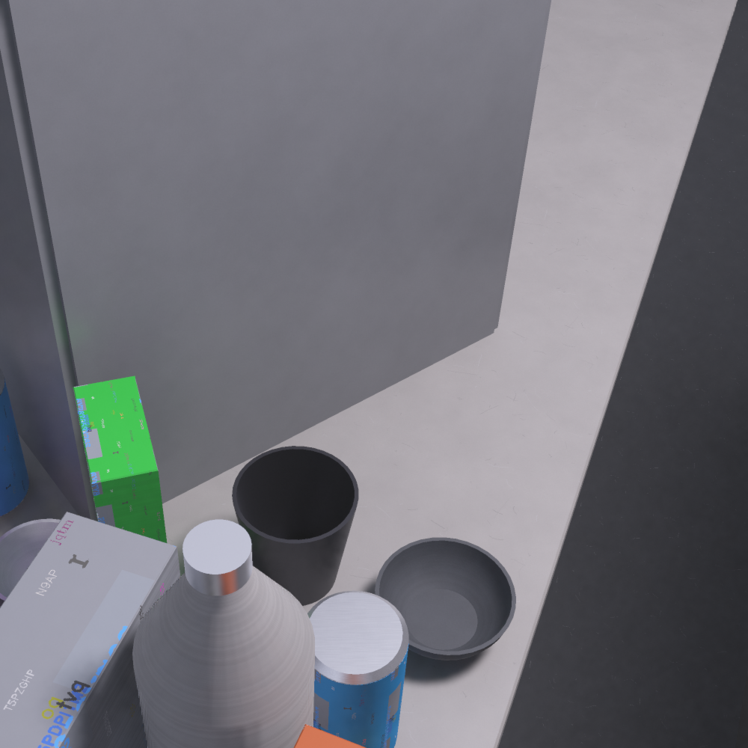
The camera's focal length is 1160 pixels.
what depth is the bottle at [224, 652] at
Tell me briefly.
20.6 inches, roughly.
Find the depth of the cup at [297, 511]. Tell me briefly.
34.7 inches.
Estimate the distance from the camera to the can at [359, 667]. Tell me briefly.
Close to 27.0 inches.
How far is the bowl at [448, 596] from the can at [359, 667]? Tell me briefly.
Just about 7.6 inches.
